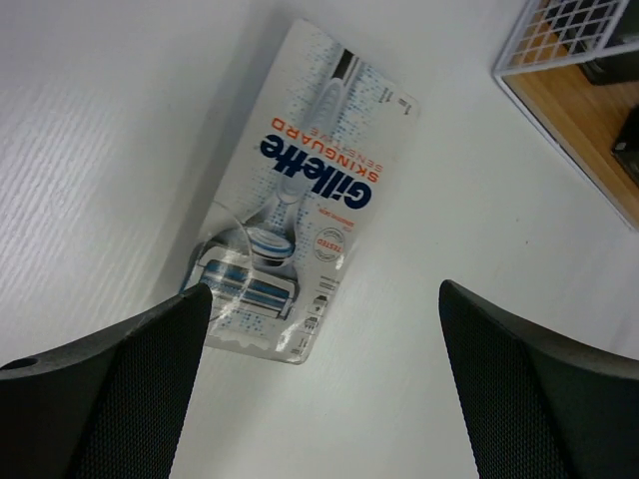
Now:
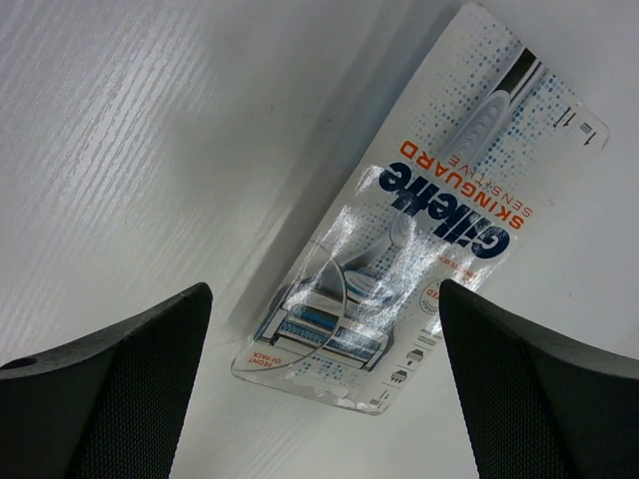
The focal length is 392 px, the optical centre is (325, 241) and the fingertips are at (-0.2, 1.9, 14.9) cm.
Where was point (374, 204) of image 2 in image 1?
[260, 168]
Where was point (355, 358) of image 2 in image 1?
[270, 308]
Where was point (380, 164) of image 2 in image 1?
[259, 136]
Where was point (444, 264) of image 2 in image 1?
[326, 216]
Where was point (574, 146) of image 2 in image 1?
[398, 115]
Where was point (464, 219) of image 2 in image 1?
[333, 177]
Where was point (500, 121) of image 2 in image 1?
[341, 100]
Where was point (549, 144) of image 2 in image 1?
[380, 115]
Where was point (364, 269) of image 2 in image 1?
[262, 225]
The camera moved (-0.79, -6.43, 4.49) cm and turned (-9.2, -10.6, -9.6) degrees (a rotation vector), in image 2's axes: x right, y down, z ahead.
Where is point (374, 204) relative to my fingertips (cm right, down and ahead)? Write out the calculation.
Match in image 1: (260, 168)
Lens distortion: small
With the camera's turn undone = (260, 168) rotated by (9.2, 10.6, 9.6) degrees = (351, 97)
Parallax in y = 97 − 204 = -107 px
Pixels from centre = 97 − 241 = -144 px
Depth = (focal length × move down − pixels from centre × move ahead) ÷ parallax = (392 × (-6.43) − (-144) × 4.49) ÷ (-107) = (-2520.56 − (-646.56)) ÷ (-107) = -1874 ÷ (-107) = 17.5 cm
Right of the camera = (x − centre x) × depth ÷ focal length = (374 − 325) × 17.5 ÷ 392 = 2.2 cm
Down from the camera = (y − centre y) × depth ÷ focal length = (204 − 241) × 17.5 ÷ 392 = -1.7 cm
Offset = (right, down, depth) − fingertips = (2.2, -1.7, 17.5) − (-0.2, 1.9, 14.9) = (2.4, -3.6, 2.6) cm
Between the fingers? no
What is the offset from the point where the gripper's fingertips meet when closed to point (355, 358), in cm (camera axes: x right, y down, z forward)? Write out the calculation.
Match in image 1: (270, 308)
Lens distortion: small
With the camera's turn undone = (270, 308) rotated by (9.2, 10.6, 9.6) degrees = (338, 240)
Parallax in y = 240 − 358 = -118 px
Pixels from centre = 240 − 241 = -1 px
Depth = (focal length × move down − pixels from centre × move ahead) ÷ parallax = (392 × (-6.43) − (-1) × 4.49) ÷ (-118) = (-2520.56 − (-4.49)) ÷ (-118) = -2516.07 ÷ (-118) = 21.3 cm
Right of the camera = (x − centre x) × depth ÷ focal length = (355 − 325) × 21.3 ÷ 392 = 1.6 cm
Down from the camera = (y − centre y) × depth ÷ focal length = (358 − 241) × 21.3 ÷ 392 = 6.4 cm
Offset = (right, down, depth) − fingertips = (1.6, 6.4, 21.3) − (-0.2, 1.9, 14.9) = (1.8, 4.5, 6.4) cm
Between the fingers? no
